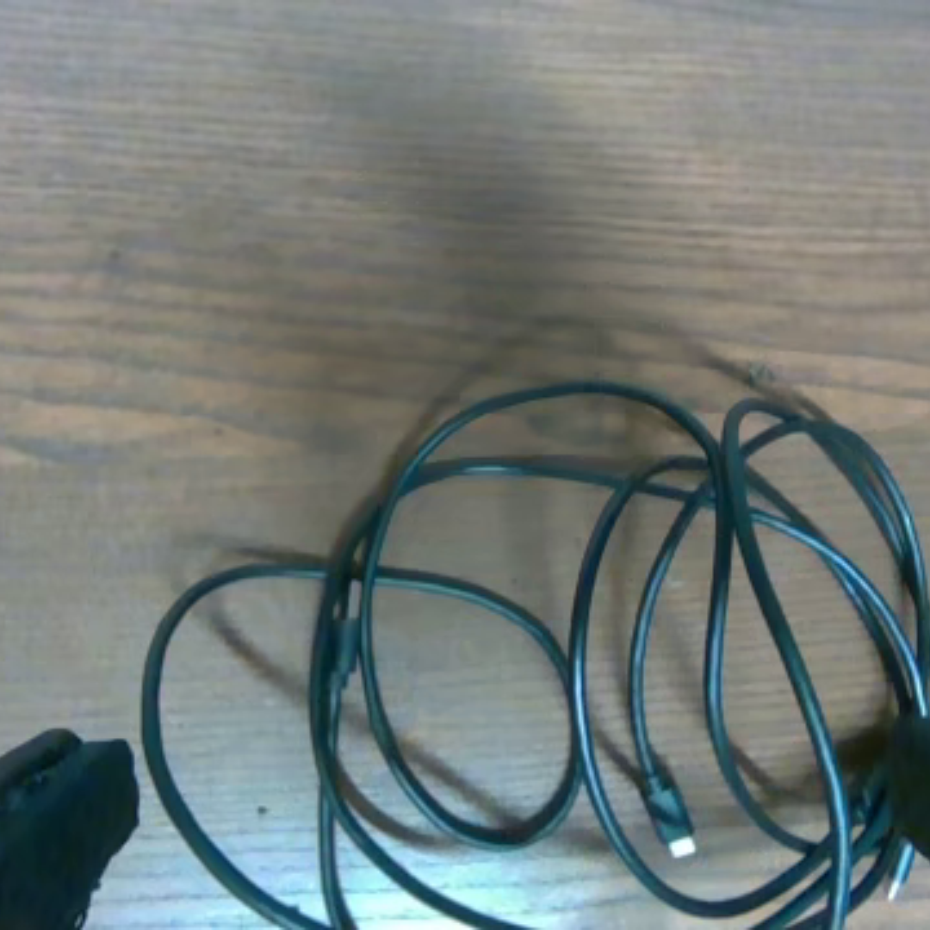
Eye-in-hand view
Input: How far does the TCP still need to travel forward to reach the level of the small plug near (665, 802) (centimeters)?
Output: 13.0 centimeters
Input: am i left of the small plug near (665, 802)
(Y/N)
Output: Y
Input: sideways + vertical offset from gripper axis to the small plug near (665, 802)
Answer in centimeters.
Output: right by 5.3 centimeters; down by 15.0 centimeters
